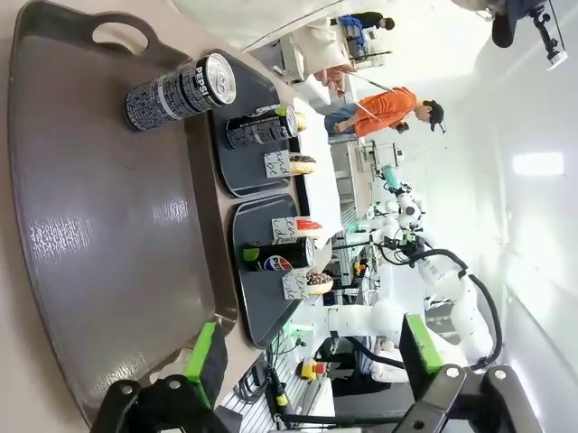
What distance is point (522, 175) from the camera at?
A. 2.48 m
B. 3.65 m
A

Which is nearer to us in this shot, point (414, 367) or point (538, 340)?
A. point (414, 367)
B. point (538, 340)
A

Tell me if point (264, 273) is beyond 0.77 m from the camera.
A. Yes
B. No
B

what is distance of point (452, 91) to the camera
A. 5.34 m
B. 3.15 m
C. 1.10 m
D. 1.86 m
B

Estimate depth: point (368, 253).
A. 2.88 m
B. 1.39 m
A

